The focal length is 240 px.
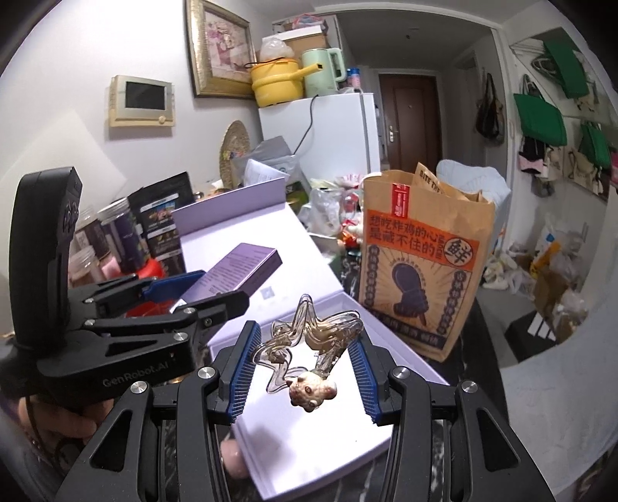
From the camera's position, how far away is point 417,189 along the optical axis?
0.216m

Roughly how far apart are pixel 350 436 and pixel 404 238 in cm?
23.9

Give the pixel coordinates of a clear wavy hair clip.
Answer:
[309, 340]

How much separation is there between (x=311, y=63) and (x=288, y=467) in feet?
3.991

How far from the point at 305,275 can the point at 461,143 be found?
3.031 m

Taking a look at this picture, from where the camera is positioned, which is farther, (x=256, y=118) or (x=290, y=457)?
(x=256, y=118)

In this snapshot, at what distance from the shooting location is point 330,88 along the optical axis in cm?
80.5

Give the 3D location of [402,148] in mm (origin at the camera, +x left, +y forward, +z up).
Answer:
(-1513, 3150, 1783)

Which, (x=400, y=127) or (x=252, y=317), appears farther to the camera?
(x=400, y=127)

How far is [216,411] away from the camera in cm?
6.1

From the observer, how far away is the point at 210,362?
348 millimetres

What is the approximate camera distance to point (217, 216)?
0.414 meters

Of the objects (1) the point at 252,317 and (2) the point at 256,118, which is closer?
(1) the point at 252,317

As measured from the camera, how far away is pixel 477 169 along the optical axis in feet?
1.788

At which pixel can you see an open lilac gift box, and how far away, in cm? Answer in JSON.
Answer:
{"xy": [309, 436], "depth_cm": 22.6}

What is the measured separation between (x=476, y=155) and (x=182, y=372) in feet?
9.234

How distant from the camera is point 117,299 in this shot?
0.130m

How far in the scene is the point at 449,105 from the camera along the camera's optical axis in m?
2.236

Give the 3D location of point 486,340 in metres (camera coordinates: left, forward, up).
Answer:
(-0.296, 0.290, -0.124)
